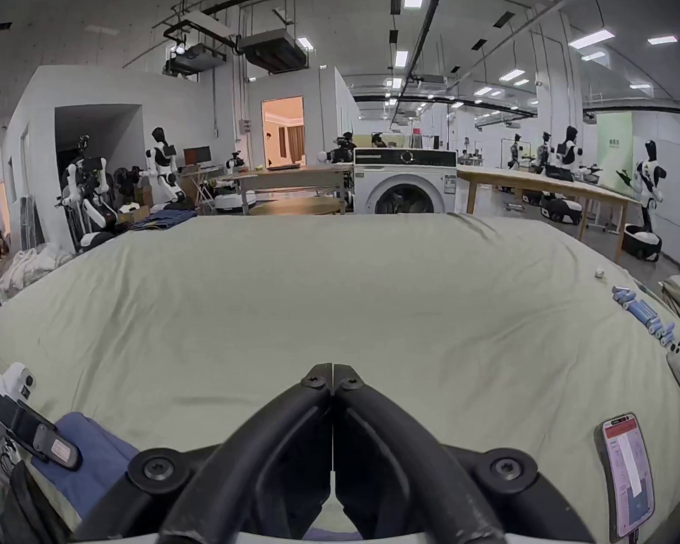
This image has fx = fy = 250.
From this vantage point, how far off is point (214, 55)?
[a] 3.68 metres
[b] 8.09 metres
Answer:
a
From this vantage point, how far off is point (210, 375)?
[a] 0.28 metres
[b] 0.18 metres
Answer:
a
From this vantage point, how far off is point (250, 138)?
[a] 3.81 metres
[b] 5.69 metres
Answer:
b
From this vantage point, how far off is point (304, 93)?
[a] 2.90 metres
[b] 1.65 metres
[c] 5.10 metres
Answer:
c
